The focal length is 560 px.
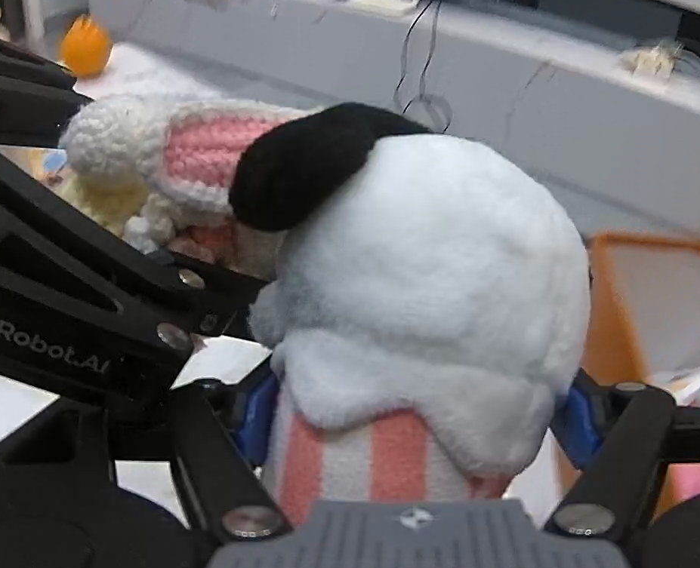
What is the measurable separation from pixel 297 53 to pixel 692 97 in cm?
111.0

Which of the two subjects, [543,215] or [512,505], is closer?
[512,505]

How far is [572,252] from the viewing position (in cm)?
9.8

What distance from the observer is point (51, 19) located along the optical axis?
2156 mm

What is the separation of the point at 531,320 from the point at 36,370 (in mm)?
87

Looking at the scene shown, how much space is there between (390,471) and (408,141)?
0.059 metres

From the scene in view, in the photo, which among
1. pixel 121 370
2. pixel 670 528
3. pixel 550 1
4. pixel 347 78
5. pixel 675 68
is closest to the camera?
pixel 670 528

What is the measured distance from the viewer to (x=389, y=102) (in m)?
1.478

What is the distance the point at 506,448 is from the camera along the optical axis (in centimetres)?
9.6

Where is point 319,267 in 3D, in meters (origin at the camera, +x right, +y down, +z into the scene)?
(-0.005, -0.003, 0.100)

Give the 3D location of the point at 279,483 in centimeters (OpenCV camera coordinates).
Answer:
(-1.3, 3.6, 9.8)

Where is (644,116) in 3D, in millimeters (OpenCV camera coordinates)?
(643, -361, 1080)

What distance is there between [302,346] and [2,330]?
0.175 feet

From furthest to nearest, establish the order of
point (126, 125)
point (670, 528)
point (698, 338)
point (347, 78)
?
point (347, 78)
point (698, 338)
point (126, 125)
point (670, 528)

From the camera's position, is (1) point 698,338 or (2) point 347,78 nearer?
(1) point 698,338

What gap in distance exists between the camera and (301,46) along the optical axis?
1557mm

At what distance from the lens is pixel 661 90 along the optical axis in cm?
105.6

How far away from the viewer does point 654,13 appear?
116.7cm

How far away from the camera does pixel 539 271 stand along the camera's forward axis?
9.4 cm

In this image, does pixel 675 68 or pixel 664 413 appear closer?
pixel 664 413

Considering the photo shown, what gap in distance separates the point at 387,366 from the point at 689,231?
131.2 centimetres

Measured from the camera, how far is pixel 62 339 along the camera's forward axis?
3.46 inches

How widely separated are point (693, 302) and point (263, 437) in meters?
0.297
